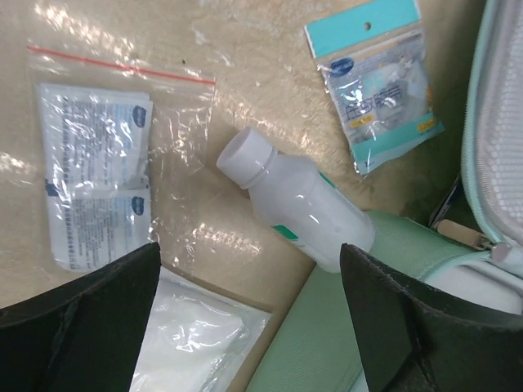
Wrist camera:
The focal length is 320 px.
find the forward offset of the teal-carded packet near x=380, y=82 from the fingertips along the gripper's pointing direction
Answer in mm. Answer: 107 mm from the fingertips.
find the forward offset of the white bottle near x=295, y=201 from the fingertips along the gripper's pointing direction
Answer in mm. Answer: 29 mm from the fingertips.
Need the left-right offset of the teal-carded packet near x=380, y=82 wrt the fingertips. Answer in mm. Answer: Maybe 80 mm right.
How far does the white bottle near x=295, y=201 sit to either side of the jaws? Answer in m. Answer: 0.023 m right or so.
